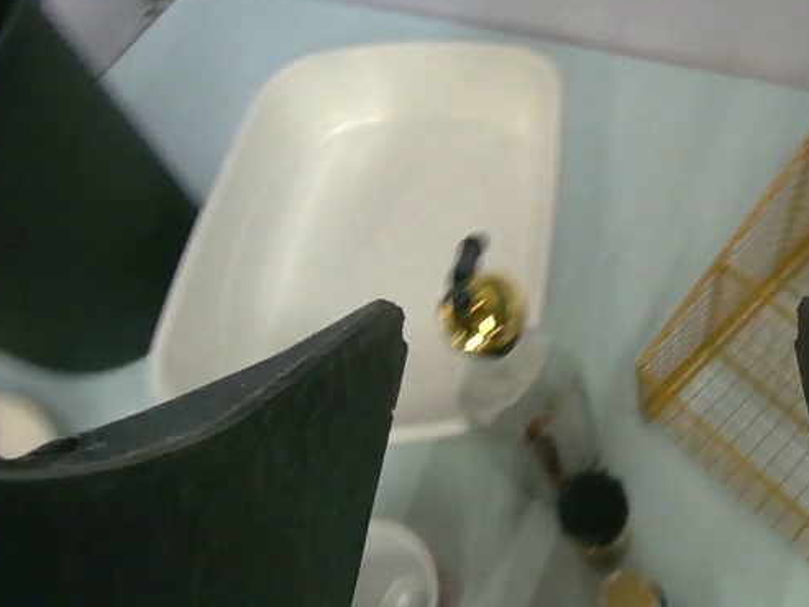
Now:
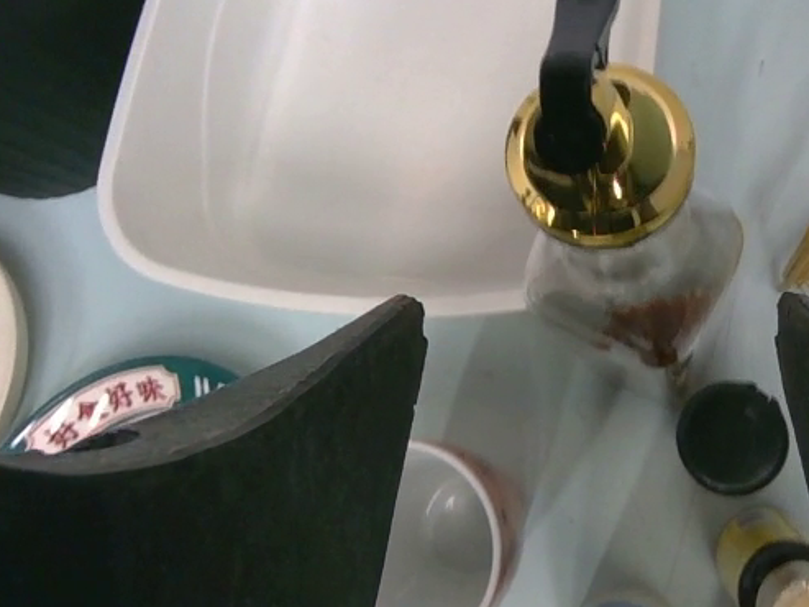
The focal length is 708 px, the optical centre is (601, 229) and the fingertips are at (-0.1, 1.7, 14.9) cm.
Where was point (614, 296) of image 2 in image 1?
[499, 392]
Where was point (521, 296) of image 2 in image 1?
[459, 422]
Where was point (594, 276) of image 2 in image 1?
[487, 379]
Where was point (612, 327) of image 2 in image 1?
[503, 413]
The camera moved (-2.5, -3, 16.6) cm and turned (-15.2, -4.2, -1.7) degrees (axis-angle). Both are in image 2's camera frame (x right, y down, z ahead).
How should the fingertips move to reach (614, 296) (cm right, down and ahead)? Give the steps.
Match in image 1: (499, 392)
Lens distortion: small
With the camera's turn undone = (499, 392) rotated by (15.2, 4.2, 1.7) degrees = (552, 199)
Shift in y = 199 - 296 = -97 px
Pixels from centre = 199 - 229 = -30 px
Depth = (focal length * move down - pixels from centre * move ahead) / shift = (708 * (-3) - (-30) * 16.6) / (-97) = (-2124 - (-498)) / (-97) = -1626 / (-97) = 16.8 cm
Right of the camera = (x - centre x) * depth / focal length = (614 - 601) * 16.8 / 708 = 0.3 cm
Down from the camera = (y - centre y) * depth / focal length = (296 - 229) * 16.8 / 708 = 1.6 cm
Offset = (right, down, depth) - fingertips = (0.3, 1.6, 16.8) - (-0.1, 1.7, 14.9) = (0.4, -0.1, 1.9) cm
Would closing now pinch that exact spot? maybe
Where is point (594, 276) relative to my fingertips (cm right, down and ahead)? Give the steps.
Match in image 1: (487, 379)
Lens distortion: small
With the camera's turn undone = (487, 379) rotated by (15.2, 4.2, 1.7) degrees = (540, 186)
Shift in y = 186 - 276 = -90 px
Pixels from centre = 186 - 229 = -43 px
Depth = (focal length * move down - pixels from centre * move ahead) / shift = (708 * (-3) - (-43) * 16.6) / (-90) = (-2124 - (-713.8)) / (-90) = -1410.2 / (-90) = 15.7 cm
Right of the camera = (x - centre x) * depth / focal length = (594 - 601) * 15.7 / 708 = -0.2 cm
Down from the camera = (y - centre y) * depth / focal length = (276 - 229) * 15.7 / 708 = 1.0 cm
Offset = (right, down, depth) - fingertips = (-0.2, 1.0, 15.7) - (-0.1, 1.7, 14.9) = (-0.1, -0.7, 0.8) cm
Would closing now pinch that exact spot? maybe
